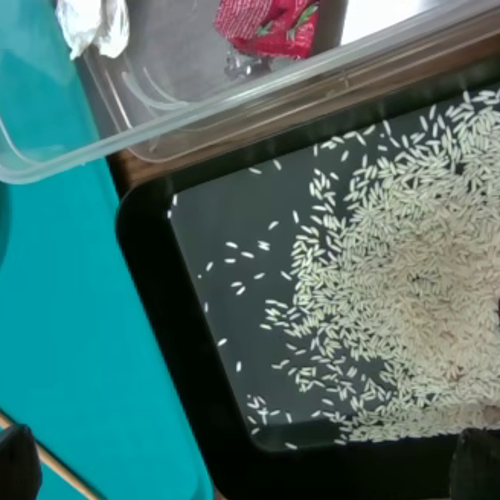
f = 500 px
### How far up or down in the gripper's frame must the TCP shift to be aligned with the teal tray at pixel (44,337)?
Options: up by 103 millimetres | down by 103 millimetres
down by 103 millimetres

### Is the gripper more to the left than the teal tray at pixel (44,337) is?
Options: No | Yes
No

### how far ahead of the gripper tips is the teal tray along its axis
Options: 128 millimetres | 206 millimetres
206 millimetres

